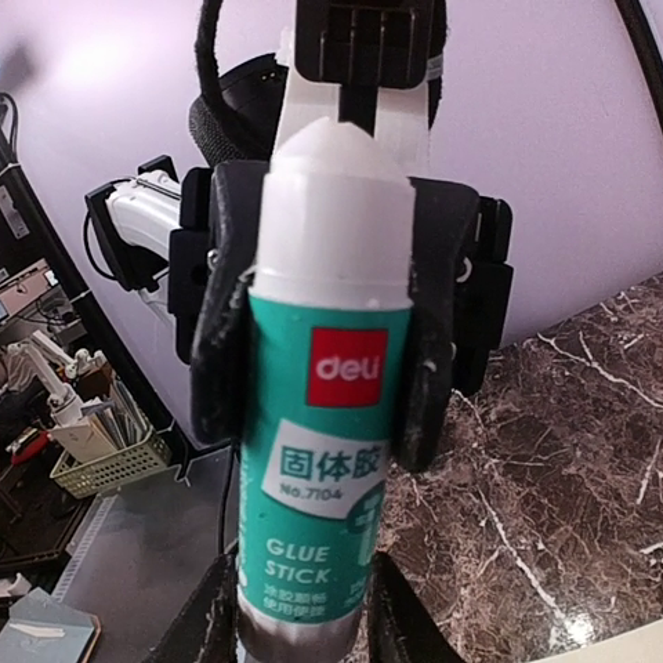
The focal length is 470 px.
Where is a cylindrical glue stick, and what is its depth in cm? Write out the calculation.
Location: (330, 290)
Edges: (255, 388), (395, 396)
Size in the image = sqrt((395 - 255)^2 + (396 - 388)^2) = 140 px
Actual size: about 1.8 cm
Distance = focal length * actual size / size in the image = 470 * 1.8 / 140 = 6.0 cm
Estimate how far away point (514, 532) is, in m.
0.40
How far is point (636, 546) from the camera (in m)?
0.31
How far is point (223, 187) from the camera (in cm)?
9.9
